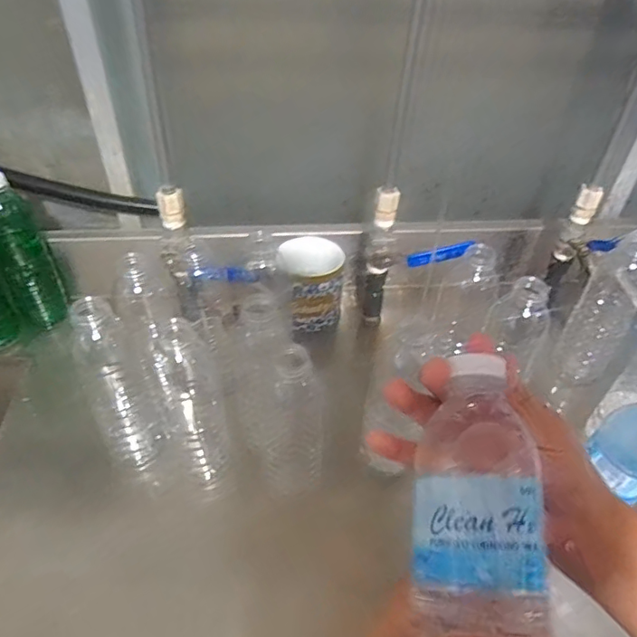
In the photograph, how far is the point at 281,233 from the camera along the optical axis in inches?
27.73

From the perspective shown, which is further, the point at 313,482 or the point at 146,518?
the point at 146,518

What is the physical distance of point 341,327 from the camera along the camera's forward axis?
747 mm

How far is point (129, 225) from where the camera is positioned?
777 mm

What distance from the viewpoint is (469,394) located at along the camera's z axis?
0.884 feet

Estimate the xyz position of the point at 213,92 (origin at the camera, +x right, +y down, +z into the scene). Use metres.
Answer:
(-0.156, -0.335, 0.774)

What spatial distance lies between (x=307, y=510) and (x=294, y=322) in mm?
261

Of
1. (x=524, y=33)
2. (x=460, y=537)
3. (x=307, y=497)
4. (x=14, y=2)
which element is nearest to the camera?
(x=460, y=537)

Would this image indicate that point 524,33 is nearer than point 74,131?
No

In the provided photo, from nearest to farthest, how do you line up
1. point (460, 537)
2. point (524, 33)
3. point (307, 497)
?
1. point (460, 537)
2. point (307, 497)
3. point (524, 33)

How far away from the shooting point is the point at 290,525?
1.680ft

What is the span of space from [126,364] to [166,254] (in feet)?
0.471

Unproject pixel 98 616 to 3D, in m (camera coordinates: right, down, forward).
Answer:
(-0.229, 0.309, 0.542)

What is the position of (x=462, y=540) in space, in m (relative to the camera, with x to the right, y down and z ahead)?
(0.063, 0.097, 0.228)

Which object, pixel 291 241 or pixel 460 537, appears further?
pixel 291 241

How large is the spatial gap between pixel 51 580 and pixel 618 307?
0.695m

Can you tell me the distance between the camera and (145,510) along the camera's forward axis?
63.8cm

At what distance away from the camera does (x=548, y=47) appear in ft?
2.739

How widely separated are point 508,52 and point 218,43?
459 mm

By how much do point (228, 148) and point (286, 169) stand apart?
9.3 centimetres

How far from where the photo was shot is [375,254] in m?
0.631

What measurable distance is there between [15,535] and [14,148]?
51.1 cm

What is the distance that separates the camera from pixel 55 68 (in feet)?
2.189
